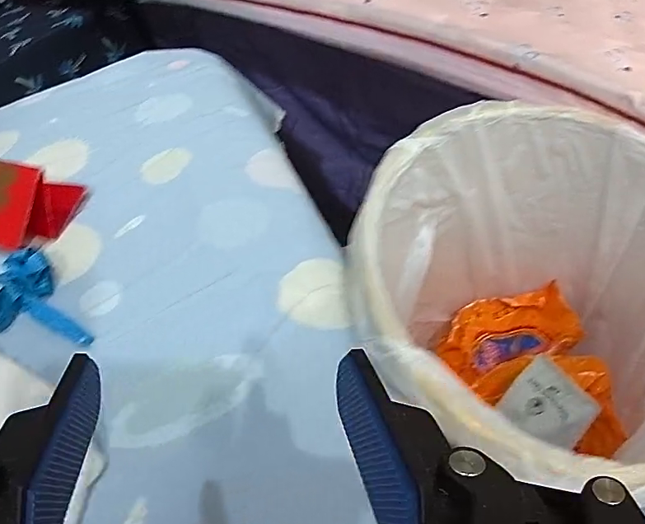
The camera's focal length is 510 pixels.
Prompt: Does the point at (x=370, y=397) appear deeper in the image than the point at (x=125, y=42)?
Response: No.

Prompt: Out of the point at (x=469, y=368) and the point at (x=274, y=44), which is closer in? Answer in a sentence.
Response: The nearer to the camera, of the point at (x=469, y=368) and the point at (x=274, y=44), is the point at (x=469, y=368).

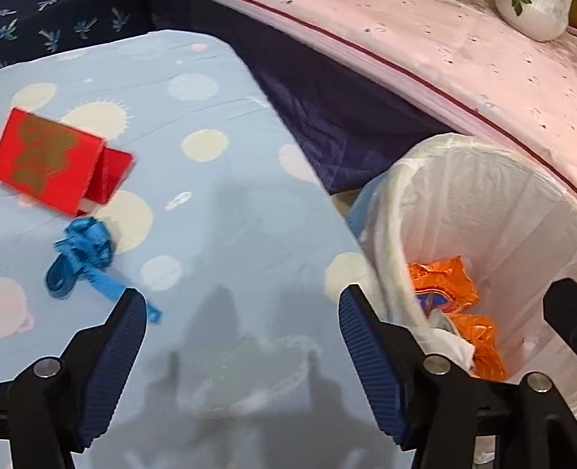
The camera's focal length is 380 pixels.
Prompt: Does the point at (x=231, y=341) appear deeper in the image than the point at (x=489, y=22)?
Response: No.

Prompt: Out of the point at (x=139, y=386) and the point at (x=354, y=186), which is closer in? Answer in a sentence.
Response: The nearer to the camera, of the point at (x=139, y=386) and the point at (x=354, y=186), is the point at (x=139, y=386).

